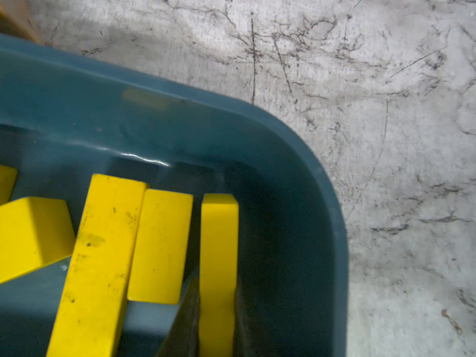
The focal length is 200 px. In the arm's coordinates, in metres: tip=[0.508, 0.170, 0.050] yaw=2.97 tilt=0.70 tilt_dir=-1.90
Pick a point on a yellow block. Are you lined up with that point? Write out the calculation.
Yellow block: at (156, 281)
Going straight down, the gripper lands at: (218, 290)
Error right in the image ≈ -0.029 m
Error up in the image ≈ 0.004 m
Image right, in the arm's axes = (cos(yaw), sin(yaw)) = (cos(2.97), sin(2.97)) = (-0.985, 0.171)
Image up, in the arm's axes = (-sin(yaw), cos(yaw)) = (-0.171, -0.985)
Move = error right * image right + error up * image up = -0.029 * (-0.985, 0.171) + 0.004 * (-0.171, -0.985) = (0.028, -0.009) m
New position = tip + move = (0.508, 0.170) + (0.028, -0.009) = (0.536, 0.161) m
Distance to move = sqrt(0.028^2 + (-0.009)^2) = 0.029 m
Lined up (within 0.02 m)? 0.029 >= 0.02, so no
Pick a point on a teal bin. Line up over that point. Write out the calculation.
Teal bin: at (55, 114)
Going straight down, the gripper lands at: (218, 290)
Error right in the image ≈ -0.082 m
Error up in the image ≈ 0.077 m
Image right, in the arm's axes = (cos(yaw), sin(yaw)) = (cos(2.97), sin(2.97)) = (-0.985, 0.171)
Image up, in the arm's axes = (-sin(yaw), cos(yaw)) = (-0.171, -0.985)
Move = error right * image right + error up * image up = -0.082 * (-0.985, 0.171) + 0.077 * (-0.171, -0.985) = (0.068, -0.090) m
New position = tip + move = (0.508, 0.170) + (0.068, -0.090) = (0.576, 0.080) m
Distance to move = sqrt(0.068^2 + (-0.090)^2) = 0.113 m
Already lined up (within 0.02 m)? 0.113 >= 0.02, so no
